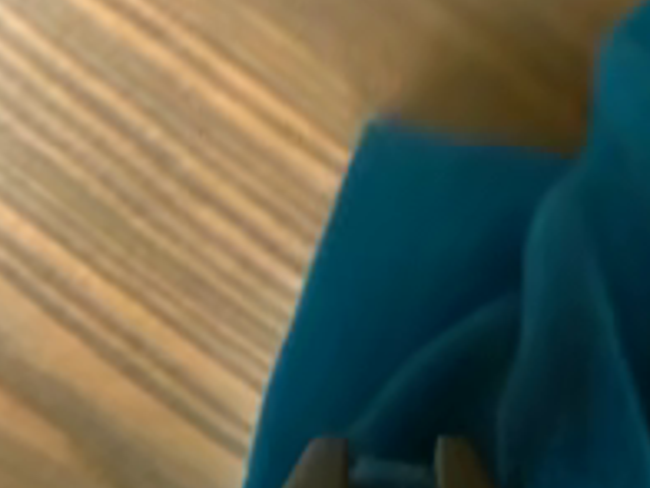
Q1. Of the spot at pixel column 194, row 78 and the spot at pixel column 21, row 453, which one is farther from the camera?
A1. That's the spot at pixel column 21, row 453.

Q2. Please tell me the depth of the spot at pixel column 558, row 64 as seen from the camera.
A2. The depth is 12.3 in.

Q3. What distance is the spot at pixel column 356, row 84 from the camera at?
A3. Somewhere near 12.2 in.

